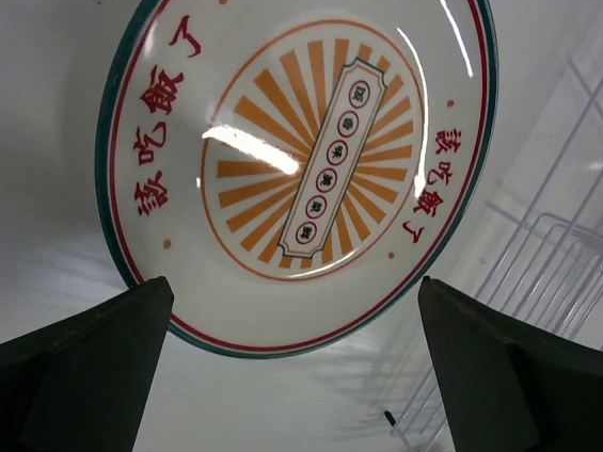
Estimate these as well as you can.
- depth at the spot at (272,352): 0.22 metres
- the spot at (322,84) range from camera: 0.18 metres
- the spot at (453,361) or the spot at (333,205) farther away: the spot at (333,205)
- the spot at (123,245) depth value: 0.16 metres
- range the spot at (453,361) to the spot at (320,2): 0.14 metres
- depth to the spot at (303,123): 0.18 metres
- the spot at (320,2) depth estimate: 0.16 metres
